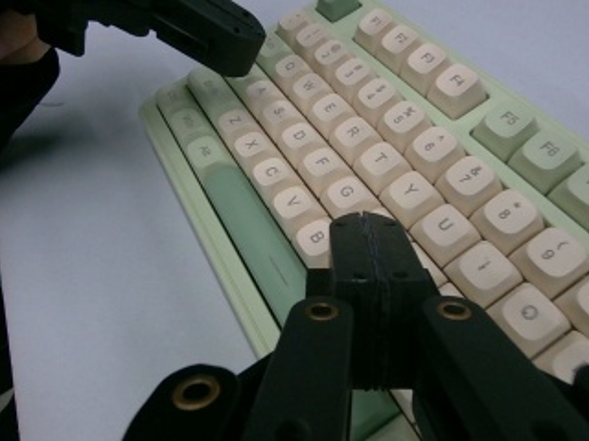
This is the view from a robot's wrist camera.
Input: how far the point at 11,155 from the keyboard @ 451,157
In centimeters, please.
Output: Just about 25.7 cm.
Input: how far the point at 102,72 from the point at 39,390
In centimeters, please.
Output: Just about 21.0 cm.
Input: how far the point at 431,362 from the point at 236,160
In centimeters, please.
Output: Just about 13.8 cm.
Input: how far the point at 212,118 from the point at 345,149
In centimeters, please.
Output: Just about 7.0 cm.
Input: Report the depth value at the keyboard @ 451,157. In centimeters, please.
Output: That's 14.4 cm.
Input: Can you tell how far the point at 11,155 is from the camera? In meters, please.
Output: The camera is 0.258 m from the point at 11,155.
